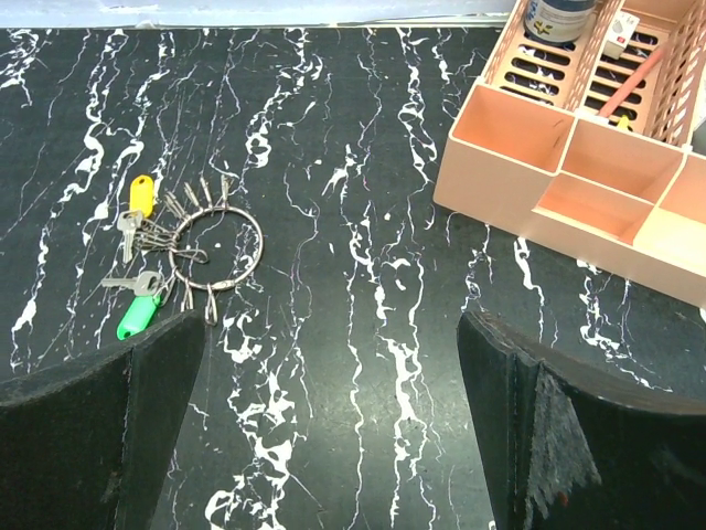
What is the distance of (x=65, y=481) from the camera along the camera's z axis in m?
0.077

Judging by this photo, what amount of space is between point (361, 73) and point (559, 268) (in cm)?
29.0

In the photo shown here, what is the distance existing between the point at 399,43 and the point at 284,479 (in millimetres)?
456

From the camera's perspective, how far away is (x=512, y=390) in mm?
101

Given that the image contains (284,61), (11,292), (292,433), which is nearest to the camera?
(292,433)

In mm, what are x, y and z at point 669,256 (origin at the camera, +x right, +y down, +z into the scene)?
(257, -10, 350)

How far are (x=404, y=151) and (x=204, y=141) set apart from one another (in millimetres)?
201

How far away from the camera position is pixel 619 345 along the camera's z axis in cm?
34.4

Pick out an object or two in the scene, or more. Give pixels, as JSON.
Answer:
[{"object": "keyring", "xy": [218, 252]}]

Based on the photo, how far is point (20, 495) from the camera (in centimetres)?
6.7

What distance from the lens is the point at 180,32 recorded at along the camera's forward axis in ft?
1.655

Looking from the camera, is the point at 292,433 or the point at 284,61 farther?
the point at 284,61

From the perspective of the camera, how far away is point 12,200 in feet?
1.352

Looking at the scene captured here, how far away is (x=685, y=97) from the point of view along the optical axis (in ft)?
1.175

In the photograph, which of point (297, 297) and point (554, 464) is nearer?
point (554, 464)

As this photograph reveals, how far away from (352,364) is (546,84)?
35.8cm

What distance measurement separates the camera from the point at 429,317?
1.172ft

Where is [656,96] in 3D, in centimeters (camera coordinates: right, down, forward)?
(30.3, -17.2, 42.8)
